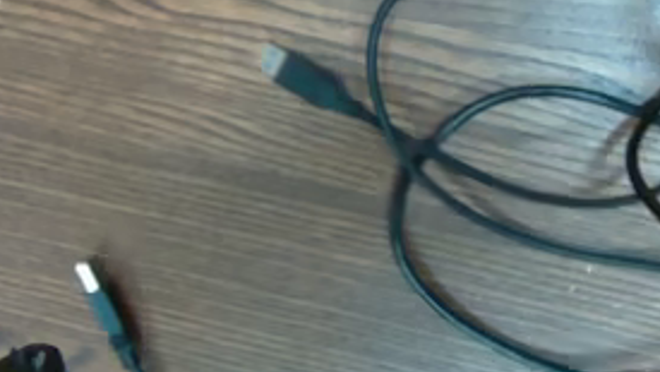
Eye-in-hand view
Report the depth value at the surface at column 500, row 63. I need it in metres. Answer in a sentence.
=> The z-distance from the camera to the surface at column 500, row 63 is 0.31 metres.
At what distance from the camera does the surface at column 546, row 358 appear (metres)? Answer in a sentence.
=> The range from the camera to the surface at column 546, row 358 is 0.32 metres.
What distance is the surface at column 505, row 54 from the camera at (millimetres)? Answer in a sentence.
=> The camera is separated from the surface at column 505, row 54 by 306 millimetres.
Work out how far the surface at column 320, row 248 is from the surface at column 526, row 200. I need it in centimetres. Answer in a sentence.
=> The segment joining the surface at column 320, row 248 and the surface at column 526, row 200 has a length of 9 centimetres.
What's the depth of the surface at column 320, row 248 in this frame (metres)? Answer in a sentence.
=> Measured from the camera, the surface at column 320, row 248 is 0.33 metres away.
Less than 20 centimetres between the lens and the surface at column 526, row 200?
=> no
